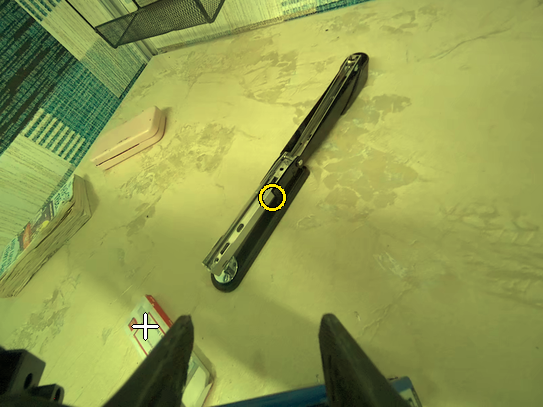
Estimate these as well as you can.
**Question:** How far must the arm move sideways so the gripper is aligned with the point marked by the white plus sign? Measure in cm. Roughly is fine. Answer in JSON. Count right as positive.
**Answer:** {"right_cm": -12}

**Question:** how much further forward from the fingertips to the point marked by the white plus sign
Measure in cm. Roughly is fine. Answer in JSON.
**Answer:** {"value_cm": 10}

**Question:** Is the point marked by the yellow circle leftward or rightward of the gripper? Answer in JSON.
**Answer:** {"value": "right"}

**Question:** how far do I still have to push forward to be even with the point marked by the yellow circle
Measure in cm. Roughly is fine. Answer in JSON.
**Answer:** {"value_cm": 15}

